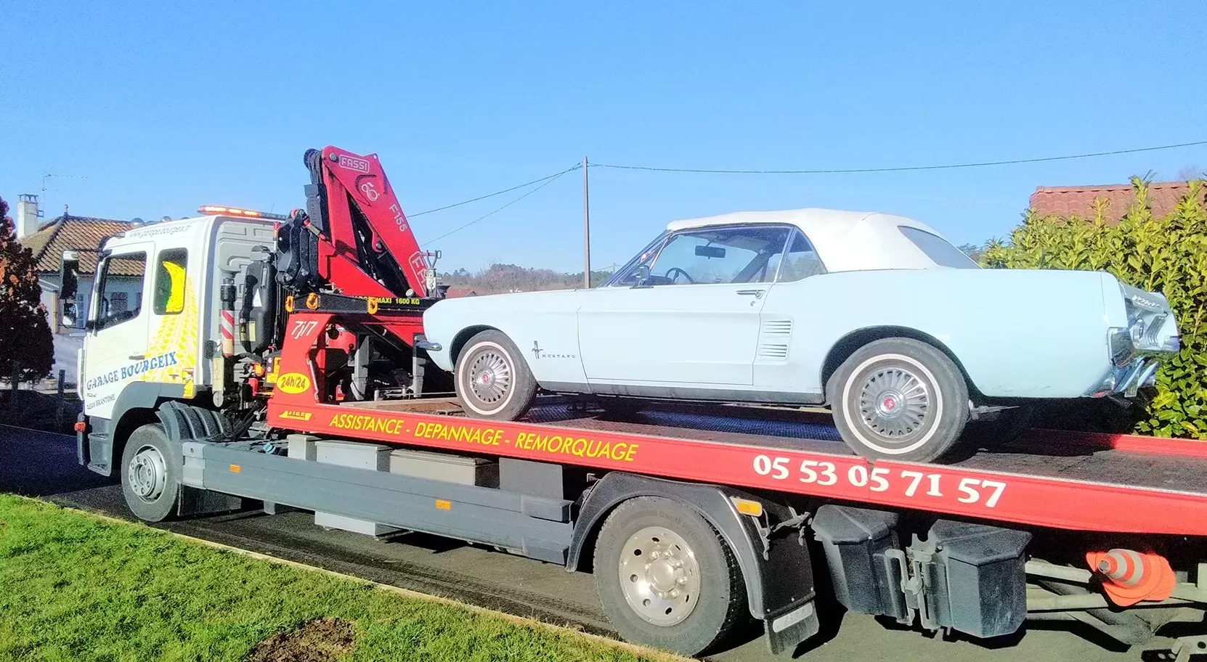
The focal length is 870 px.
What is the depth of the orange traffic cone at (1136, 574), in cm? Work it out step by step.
Opposite edges: (1092, 571), (1174, 571)
Actual size ~ 33.9 cm
Size in pixels = 1174 - 1092 = 82 px
Distance = focal length * actual size / size in pixels = 870 * 33.9 / 82 = 359.7 cm
